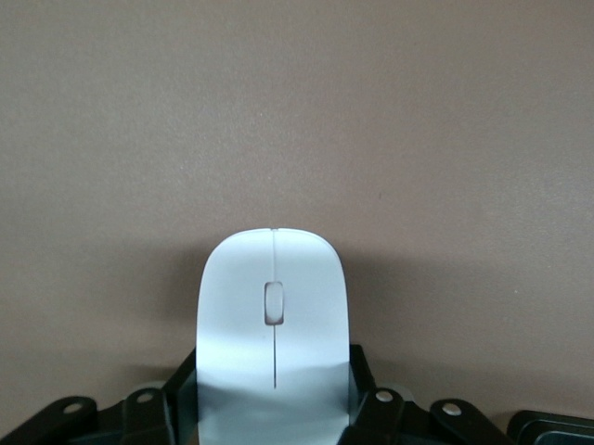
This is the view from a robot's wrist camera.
Q1. What is the distance between the camera and the white mouse seen at (274, 306)?
A1. 13 centimeters

Q2. Camera distance of the spot at (384, 234)?
A2. 16 centimeters

Q3. Between the white mouse seen at (274, 306) and the spot at (384, 234), how far is it?
A3. 6 centimeters

Q4. Where along the depth axis is the spot at (113, 81), counting from the camera?
A4. 15 centimeters

Q5. Distance, the spot at (78, 221) to the spot at (60, 314)?
A5. 4 centimeters

Q6. How long would a straight line from the spot at (386, 313) to the spot at (453, 186) be?
A6. 7 centimeters

Q7. How far does the spot at (386, 313) lie from the point of view of this shot?
A7. 16 centimeters

